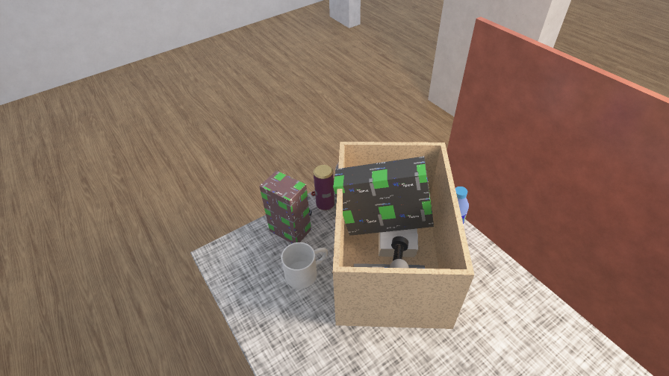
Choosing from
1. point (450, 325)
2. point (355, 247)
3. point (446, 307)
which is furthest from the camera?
point (355, 247)

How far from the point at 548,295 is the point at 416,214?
0.36 meters

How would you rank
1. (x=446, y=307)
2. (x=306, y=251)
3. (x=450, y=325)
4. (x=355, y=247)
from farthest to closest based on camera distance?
(x=355, y=247), (x=306, y=251), (x=450, y=325), (x=446, y=307)

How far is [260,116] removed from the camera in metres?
2.75

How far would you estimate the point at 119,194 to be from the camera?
7.457 ft

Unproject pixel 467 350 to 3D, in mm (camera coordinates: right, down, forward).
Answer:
(283, 347, 873)

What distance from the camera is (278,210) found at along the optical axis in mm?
1011

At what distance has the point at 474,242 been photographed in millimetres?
1067

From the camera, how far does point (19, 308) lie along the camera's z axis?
179.8 cm

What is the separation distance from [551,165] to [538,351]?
0.56 metres

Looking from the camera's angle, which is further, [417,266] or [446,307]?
[417,266]

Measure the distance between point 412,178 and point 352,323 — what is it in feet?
1.14

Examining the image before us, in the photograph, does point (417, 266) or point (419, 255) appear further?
point (419, 255)

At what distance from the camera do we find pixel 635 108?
0.94 metres

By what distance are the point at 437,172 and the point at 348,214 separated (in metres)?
0.26

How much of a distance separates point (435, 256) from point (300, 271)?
0.35 metres

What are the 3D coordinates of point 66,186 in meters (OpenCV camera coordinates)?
(-1.527, -0.006, 2.326)

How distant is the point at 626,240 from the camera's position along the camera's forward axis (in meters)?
1.09

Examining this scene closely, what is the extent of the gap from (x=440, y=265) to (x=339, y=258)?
0.33m

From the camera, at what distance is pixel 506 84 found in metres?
1.20

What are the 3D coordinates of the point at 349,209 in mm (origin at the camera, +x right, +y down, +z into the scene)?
(34, 50, 952)

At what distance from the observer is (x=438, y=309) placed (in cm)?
84.6
